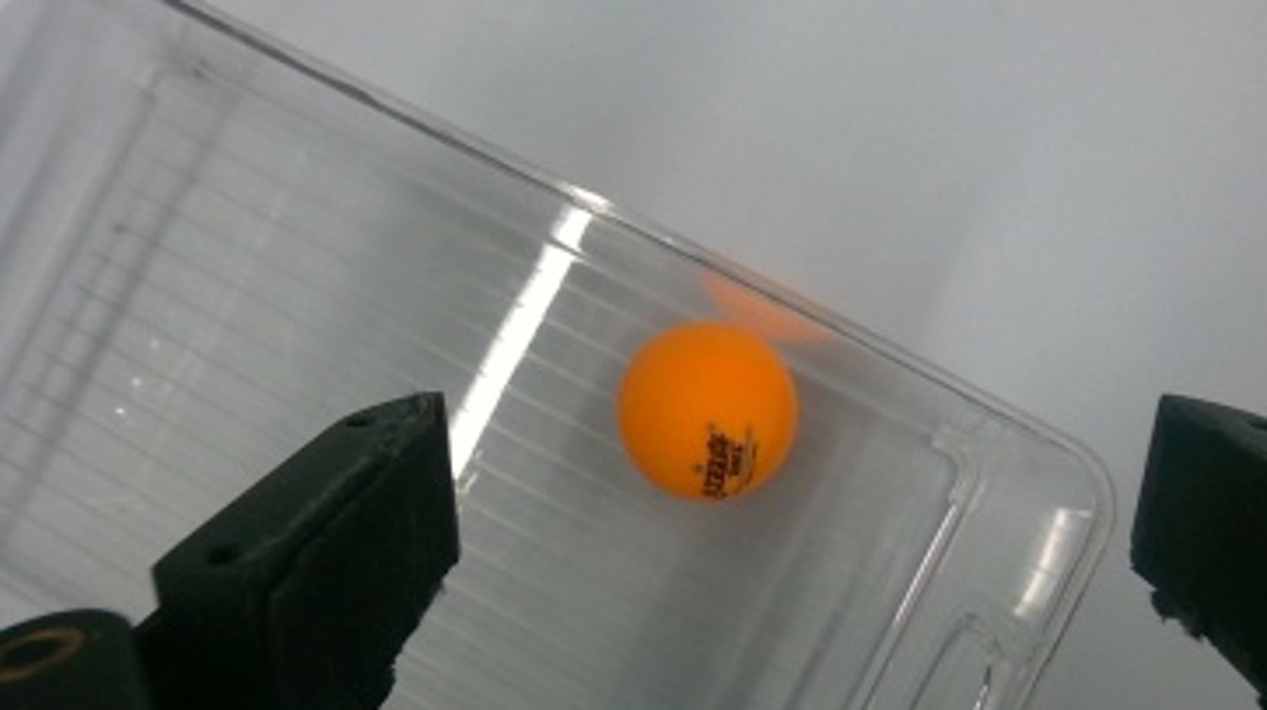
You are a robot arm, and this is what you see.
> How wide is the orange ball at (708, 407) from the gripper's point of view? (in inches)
1.5 in
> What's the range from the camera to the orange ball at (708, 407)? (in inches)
6.1 in
